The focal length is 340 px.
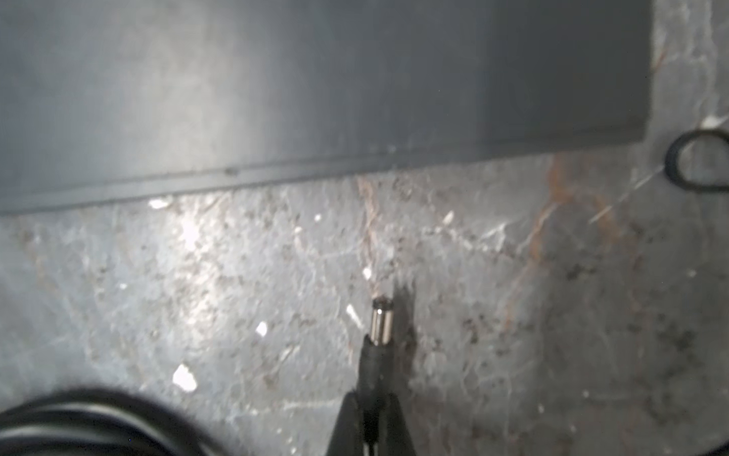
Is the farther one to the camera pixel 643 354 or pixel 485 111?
pixel 643 354

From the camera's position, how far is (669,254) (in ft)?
0.290

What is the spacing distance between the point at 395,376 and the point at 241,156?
0.070 metres

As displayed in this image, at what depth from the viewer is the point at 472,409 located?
0.327ft

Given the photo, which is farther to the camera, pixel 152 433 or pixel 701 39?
pixel 152 433

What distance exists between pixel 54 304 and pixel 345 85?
0.101 m

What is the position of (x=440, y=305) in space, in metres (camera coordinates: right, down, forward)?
(0.021, 0.020, 0.094)

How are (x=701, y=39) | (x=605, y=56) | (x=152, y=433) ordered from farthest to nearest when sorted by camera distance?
(x=152, y=433), (x=701, y=39), (x=605, y=56)

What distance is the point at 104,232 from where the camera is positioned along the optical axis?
0.305 ft

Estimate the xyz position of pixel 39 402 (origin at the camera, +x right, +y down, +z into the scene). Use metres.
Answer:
(-0.091, 0.046, 0.100)

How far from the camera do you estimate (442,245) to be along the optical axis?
90 millimetres

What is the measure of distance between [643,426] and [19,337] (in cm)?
18.2

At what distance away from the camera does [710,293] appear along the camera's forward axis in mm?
90

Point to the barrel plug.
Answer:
[380,324]

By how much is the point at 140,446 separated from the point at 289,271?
62mm

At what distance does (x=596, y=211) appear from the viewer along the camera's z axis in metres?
0.087

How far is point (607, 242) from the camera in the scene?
8.8 cm

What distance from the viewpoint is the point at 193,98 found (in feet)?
0.201
